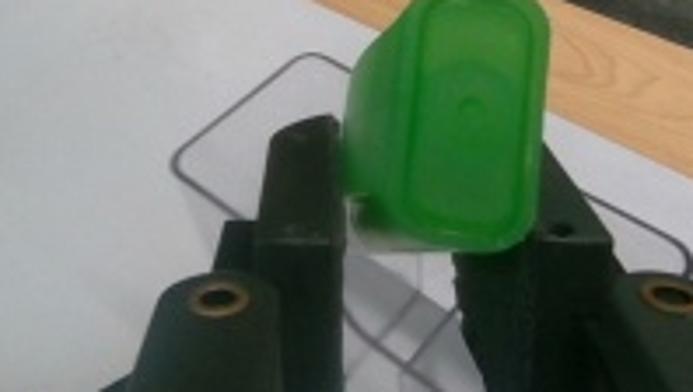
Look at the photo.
Comparing the spot at pixel (183, 250) with the spot at pixel (271, 372), the nearer to the camera is the spot at pixel (271, 372).
The depth of the spot at pixel (201, 176) minus the depth of the green container at (449, 117) comes out to one hundred forty-two millimetres.
The spot at pixel (589, 229) lies at roughly seventy-nine millimetres from the camera.
The camera is separated from the spot at pixel (278, 295) by seventy-four millimetres.
The distance of the green container at (449, 117) from the spot at pixel (278, 295) is about twenty-five millimetres.
The distance from the camera to the spot at pixel (309, 204) is eighty-five millimetres.
Relative to the camera, the spot at pixel (495, 106) sits at a depth of seventy-seven millimetres.
